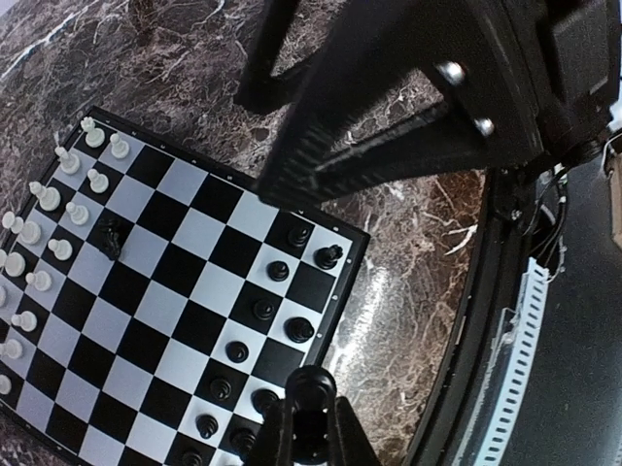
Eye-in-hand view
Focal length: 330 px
- farther target (point (246,116), point (468,136)): Point (246,116).
- point (136,438) depth from viewpoint: 19.2 centimetres.
- viewer distance to point (48,182): 22.5 centimetres.
- depth of point (538,291): 31.8 centimetres.
- point (386,448) range from camera: 24.3 centimetres.
